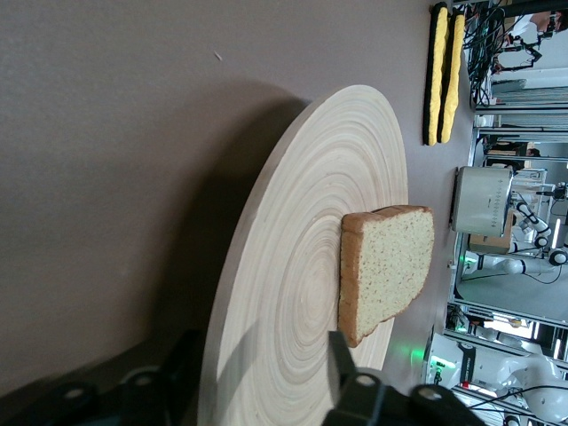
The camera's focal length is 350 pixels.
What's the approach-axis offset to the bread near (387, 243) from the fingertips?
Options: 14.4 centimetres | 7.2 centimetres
14.4 centimetres
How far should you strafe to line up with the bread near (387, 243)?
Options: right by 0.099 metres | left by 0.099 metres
right by 0.099 metres
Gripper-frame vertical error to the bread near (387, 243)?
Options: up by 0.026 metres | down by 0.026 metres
up by 0.026 metres
